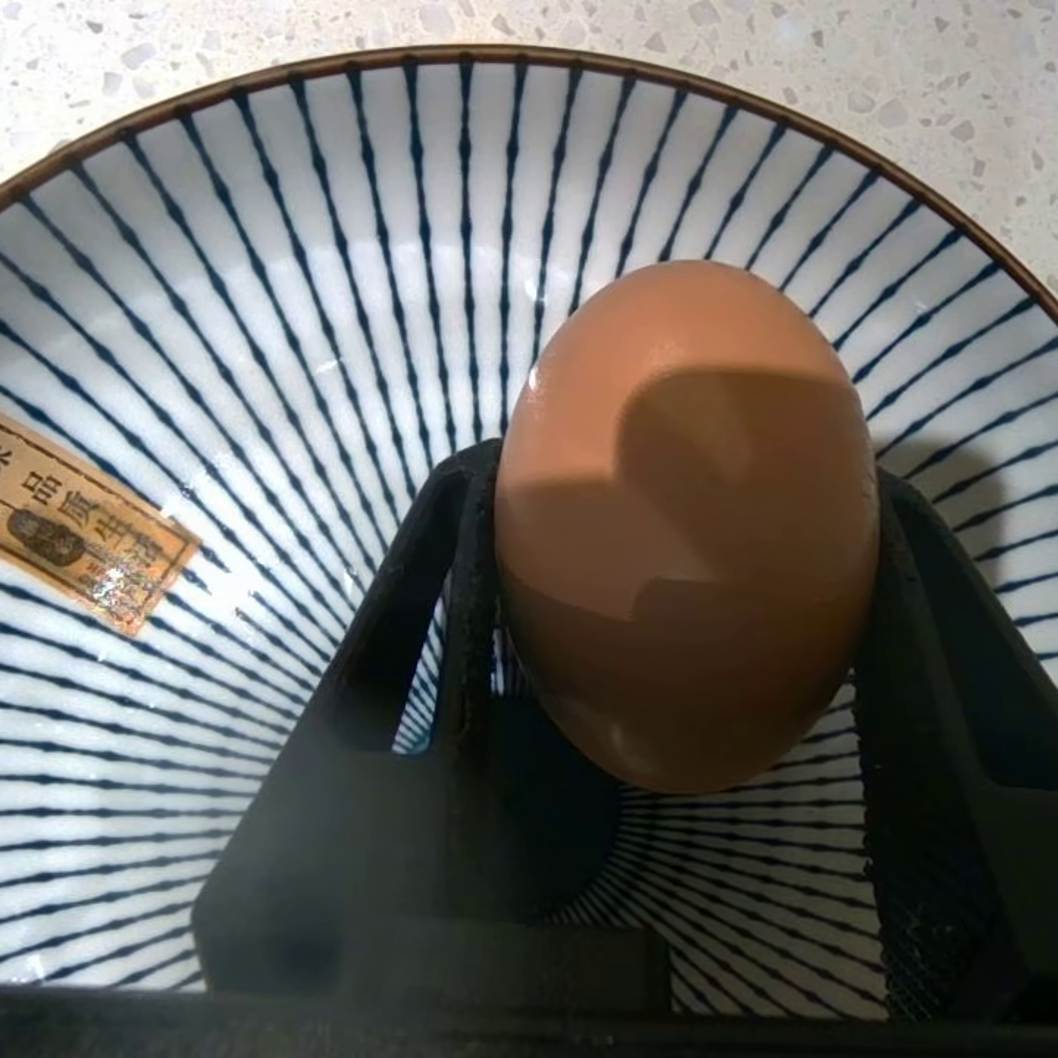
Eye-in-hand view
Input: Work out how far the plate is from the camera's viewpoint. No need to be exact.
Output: 4 inches
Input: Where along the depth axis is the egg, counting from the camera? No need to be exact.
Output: 3 inches
